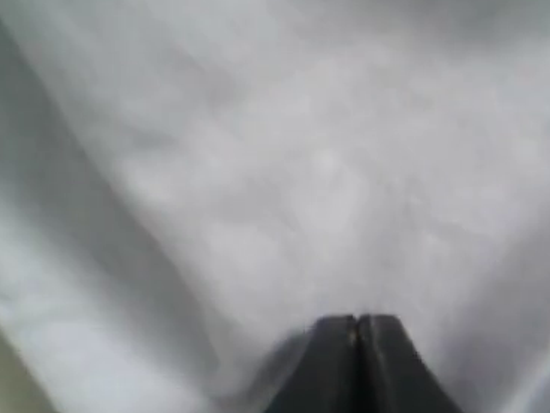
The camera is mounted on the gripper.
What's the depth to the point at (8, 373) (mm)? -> About 148 mm.
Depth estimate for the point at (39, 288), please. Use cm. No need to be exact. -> 14 cm, roughly.
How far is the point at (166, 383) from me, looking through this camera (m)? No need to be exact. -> 0.14 m from the camera.
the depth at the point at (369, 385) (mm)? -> 95 mm.
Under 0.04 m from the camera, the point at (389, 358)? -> no
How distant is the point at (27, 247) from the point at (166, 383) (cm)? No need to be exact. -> Estimated: 4 cm.
